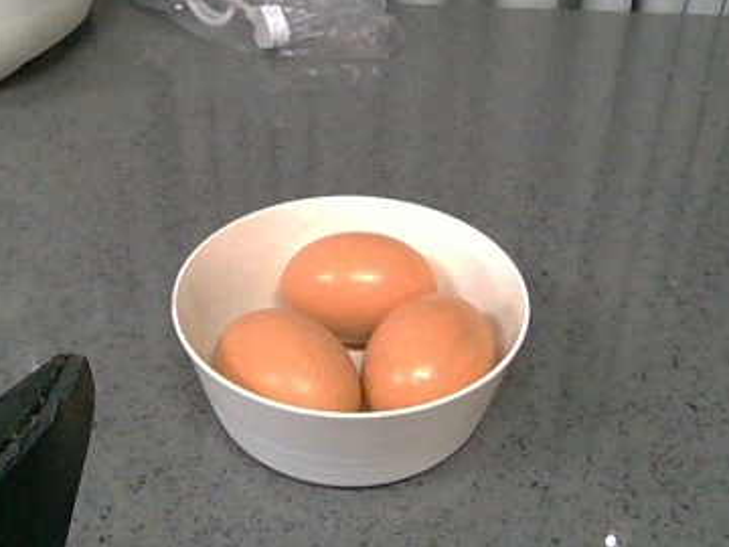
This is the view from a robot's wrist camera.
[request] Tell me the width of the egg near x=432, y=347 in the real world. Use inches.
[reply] About 1.7 inches.
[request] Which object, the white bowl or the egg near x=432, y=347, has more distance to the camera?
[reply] The white bowl.
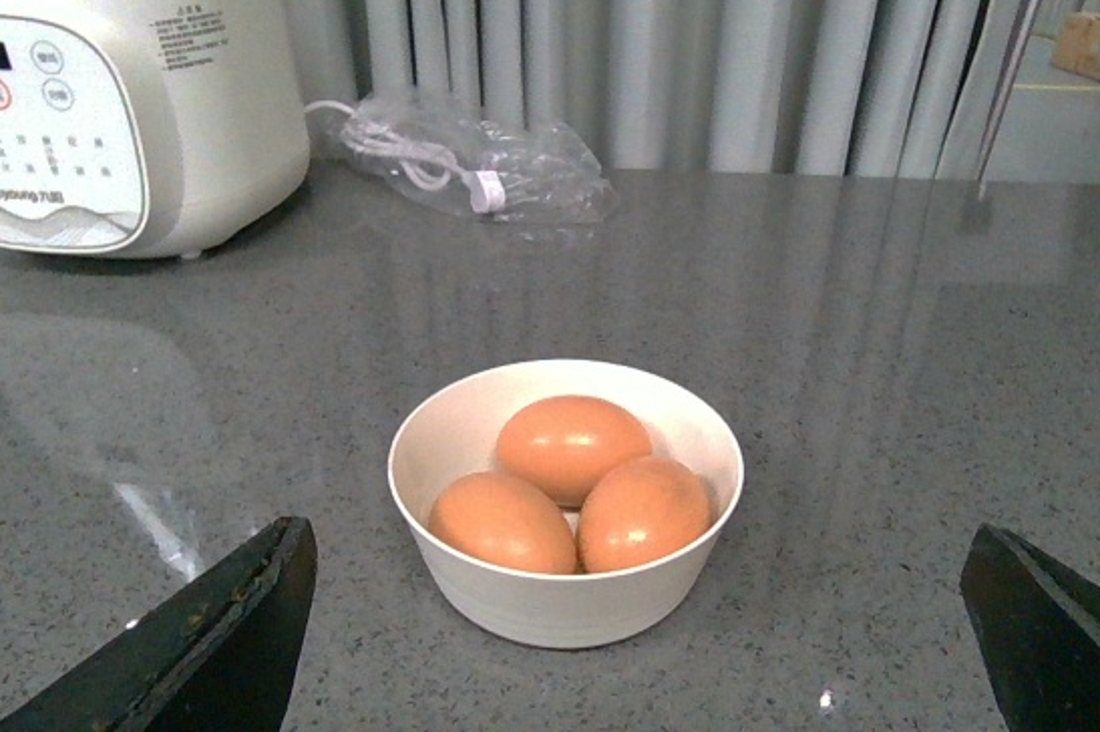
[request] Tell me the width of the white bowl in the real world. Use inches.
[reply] About 4.4 inches.
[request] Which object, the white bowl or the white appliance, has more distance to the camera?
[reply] The white appliance.
